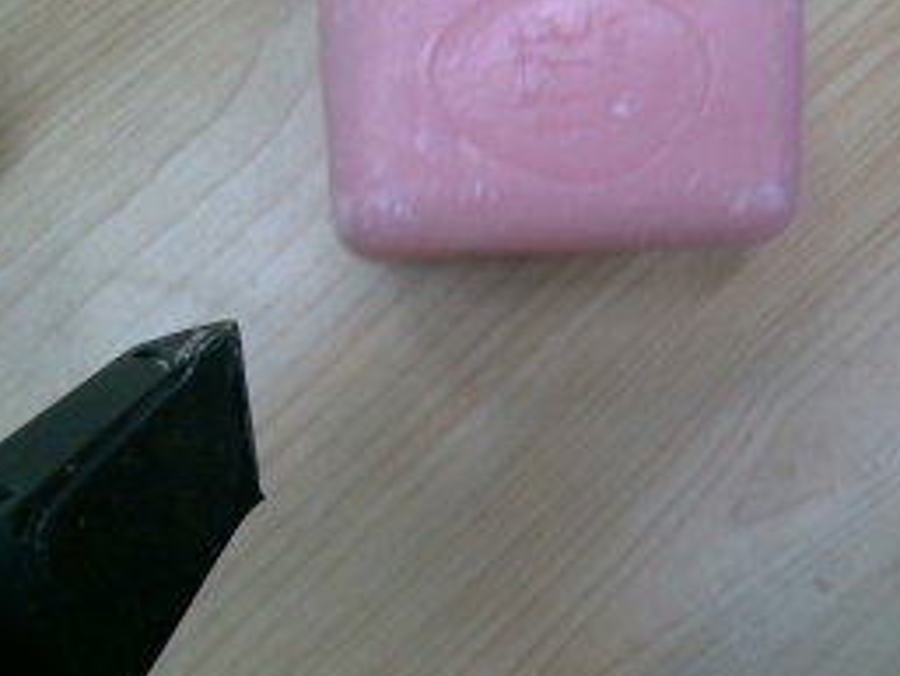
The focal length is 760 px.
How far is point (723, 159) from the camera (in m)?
0.12
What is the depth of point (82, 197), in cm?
14.2
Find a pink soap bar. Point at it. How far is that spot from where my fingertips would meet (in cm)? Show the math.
Where the fingertips would meet: pixel (611, 387), depth: about 11.4 cm
Pink soap bar: pixel (565, 54), depth: about 11.4 cm
Ahead = object depth - fingertip depth = 11.4 - 11.4 = 0.0 cm
Right of the fingertips: about -0.7 cm
Down from the fingertips: about -5.0 cm
Straight-line distance = sqrt(ahead^2 + right^2 + down^2) = sqrt(0.0^2 + (-0.7)^2 + (-5.0)^2) = 5.0 cm
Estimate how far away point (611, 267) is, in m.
0.15
